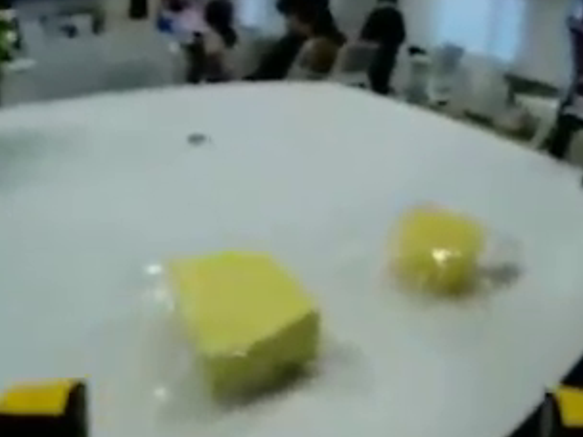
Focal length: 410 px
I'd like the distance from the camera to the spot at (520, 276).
approximately 0.333 m

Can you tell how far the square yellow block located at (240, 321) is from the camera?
approximately 0.210 m

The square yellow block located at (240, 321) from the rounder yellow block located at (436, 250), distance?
approximately 0.176 m

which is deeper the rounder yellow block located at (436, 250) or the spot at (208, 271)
the rounder yellow block located at (436, 250)

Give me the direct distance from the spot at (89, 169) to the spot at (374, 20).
approximately 3.406 m

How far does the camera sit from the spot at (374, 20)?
approximately 3.254 m

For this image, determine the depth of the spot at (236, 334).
approximately 0.201 m

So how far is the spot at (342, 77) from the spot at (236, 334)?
approximately 3.137 m

